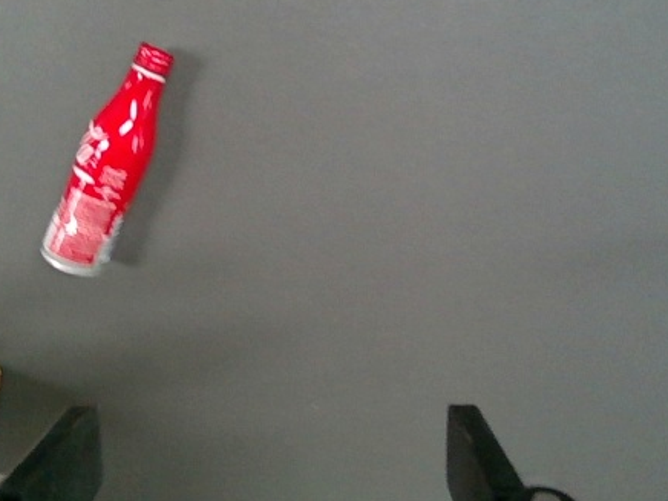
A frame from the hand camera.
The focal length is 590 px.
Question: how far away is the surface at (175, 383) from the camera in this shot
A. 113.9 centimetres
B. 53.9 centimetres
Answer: B

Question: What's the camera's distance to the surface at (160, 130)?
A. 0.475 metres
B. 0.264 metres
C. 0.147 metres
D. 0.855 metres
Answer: A

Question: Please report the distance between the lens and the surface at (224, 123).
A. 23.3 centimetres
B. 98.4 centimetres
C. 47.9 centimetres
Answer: C

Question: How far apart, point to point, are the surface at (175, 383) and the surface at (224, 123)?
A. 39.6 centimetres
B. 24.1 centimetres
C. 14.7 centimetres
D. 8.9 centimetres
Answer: B

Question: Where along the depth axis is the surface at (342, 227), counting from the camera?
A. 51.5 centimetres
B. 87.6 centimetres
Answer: A

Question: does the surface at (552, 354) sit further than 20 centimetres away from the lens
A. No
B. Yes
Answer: B

